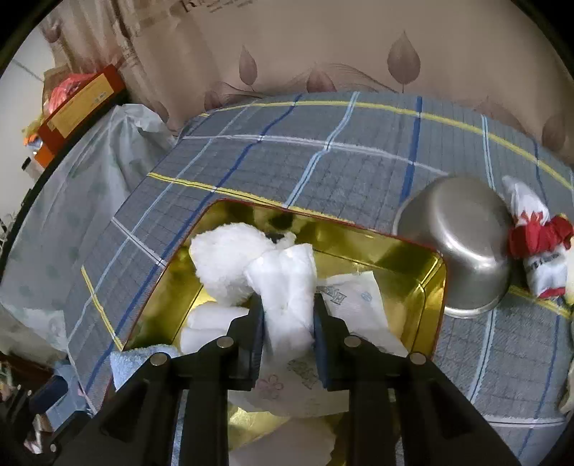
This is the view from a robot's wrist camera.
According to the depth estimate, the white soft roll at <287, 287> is 11.2 cm from the camera.
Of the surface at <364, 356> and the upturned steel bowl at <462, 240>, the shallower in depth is the surface at <364, 356>.
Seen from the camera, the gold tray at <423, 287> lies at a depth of 12.6 cm.
